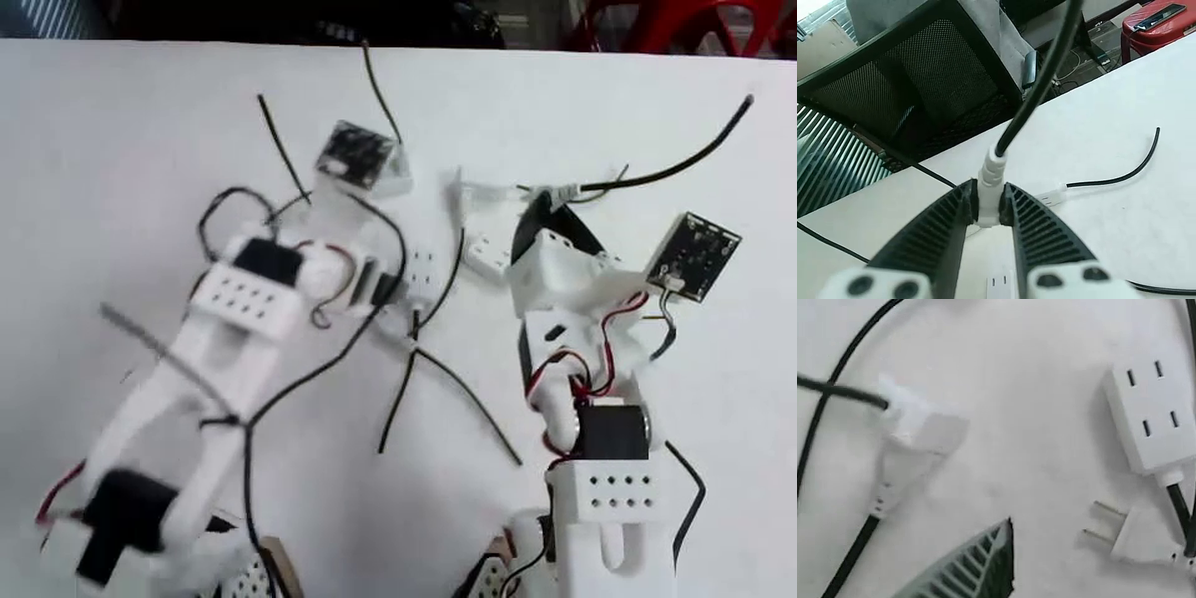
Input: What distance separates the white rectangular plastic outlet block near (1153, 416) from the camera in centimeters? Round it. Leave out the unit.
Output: 17
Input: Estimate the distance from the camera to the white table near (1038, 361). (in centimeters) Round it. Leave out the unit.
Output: 18
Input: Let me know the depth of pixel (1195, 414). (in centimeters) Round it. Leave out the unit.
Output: 18
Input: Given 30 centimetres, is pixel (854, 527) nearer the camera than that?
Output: Yes
